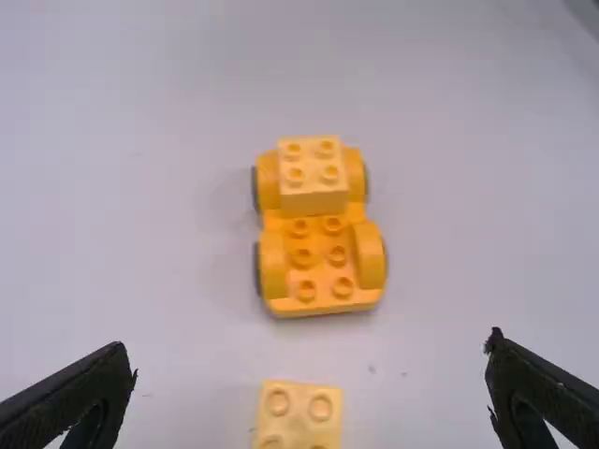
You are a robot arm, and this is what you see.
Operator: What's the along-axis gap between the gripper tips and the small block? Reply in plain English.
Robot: 1.8 centimetres forward.
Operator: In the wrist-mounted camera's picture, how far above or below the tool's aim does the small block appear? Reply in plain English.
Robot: Shift 4.7 centimetres down to line up.
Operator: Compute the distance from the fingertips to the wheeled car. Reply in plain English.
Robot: The gap is 9.0 centimetres.
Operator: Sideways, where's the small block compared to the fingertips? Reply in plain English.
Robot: 0.3 centimetres left.
